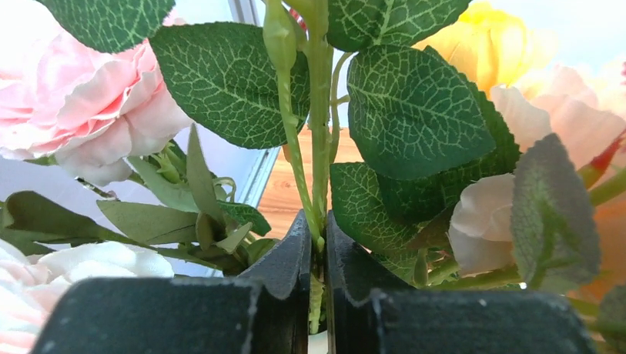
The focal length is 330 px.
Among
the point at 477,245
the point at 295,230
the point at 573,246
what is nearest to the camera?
the point at 573,246

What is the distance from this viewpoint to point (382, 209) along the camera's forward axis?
0.380 ft

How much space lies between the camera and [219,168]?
48.6cm

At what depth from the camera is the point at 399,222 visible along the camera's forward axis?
0.379 feet

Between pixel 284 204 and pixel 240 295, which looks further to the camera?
pixel 284 204

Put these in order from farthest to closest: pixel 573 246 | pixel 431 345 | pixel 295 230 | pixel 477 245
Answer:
pixel 295 230 > pixel 477 245 > pixel 573 246 > pixel 431 345

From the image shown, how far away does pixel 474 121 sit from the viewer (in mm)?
84

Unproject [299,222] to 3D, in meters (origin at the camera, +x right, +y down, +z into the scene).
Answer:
(-0.005, 0.017, 0.126)

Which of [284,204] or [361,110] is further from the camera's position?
[284,204]

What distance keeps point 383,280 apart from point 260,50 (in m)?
0.066

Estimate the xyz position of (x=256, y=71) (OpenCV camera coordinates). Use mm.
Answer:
(-15, -29, 91)

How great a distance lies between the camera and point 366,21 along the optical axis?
8.4cm

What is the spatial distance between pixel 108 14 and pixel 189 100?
0.026 m

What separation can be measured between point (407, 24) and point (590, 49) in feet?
1.667

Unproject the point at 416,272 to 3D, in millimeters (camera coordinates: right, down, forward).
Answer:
(40, 37, 126)

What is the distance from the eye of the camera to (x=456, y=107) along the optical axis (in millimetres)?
84

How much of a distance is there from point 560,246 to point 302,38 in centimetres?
7.9

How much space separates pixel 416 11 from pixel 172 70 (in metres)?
0.065

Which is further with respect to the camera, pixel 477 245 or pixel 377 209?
pixel 377 209

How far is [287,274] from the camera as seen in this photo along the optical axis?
0.081 m

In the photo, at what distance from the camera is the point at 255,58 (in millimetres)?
90

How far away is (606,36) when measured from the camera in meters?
0.416

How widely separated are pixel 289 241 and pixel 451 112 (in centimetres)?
6.1
